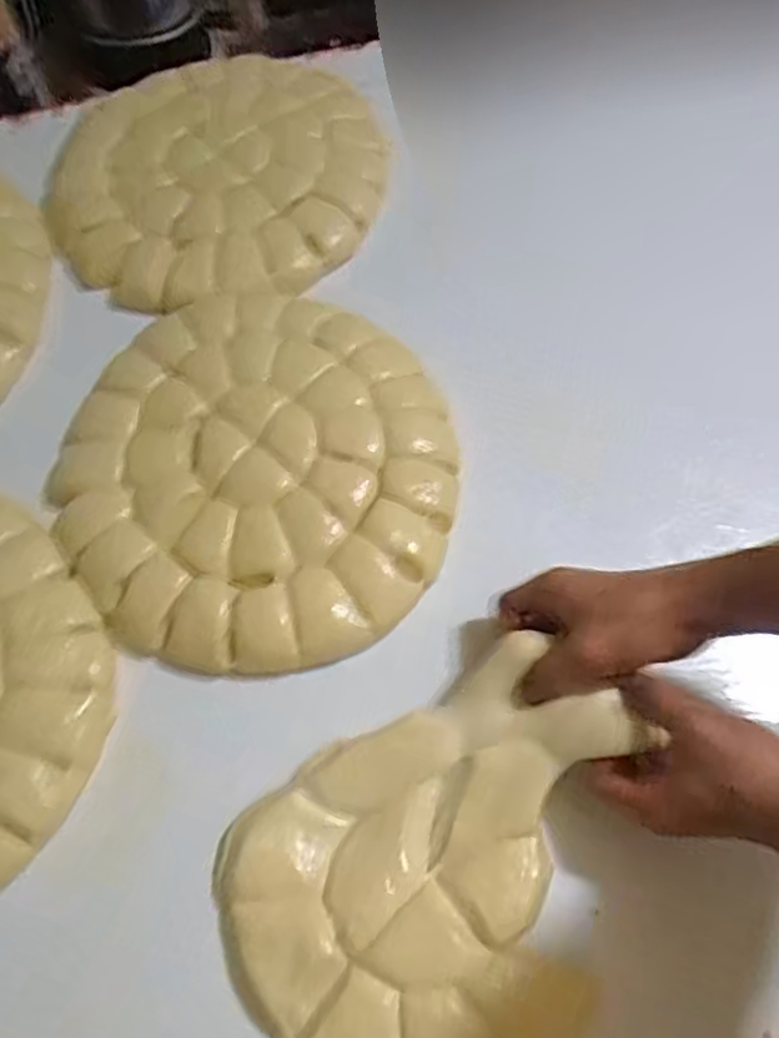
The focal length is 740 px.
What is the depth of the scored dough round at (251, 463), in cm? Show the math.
Endpoints: (46, 484), (459, 484)
True size: about 32.4 cm
Size in the image = 459 - 46 = 413 px
Depth = focal length * true size / size in the image = 740 * 32.4 / 413 = 58.1 cm
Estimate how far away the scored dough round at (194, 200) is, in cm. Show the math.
Endpoints: (47, 185), (386, 185)
True size: about 32.4 cm
Size in the image = 386 - 47 = 339 px
Depth = focal length * true size / size in the image = 740 * 32.4 / 339 = 70.7 cm
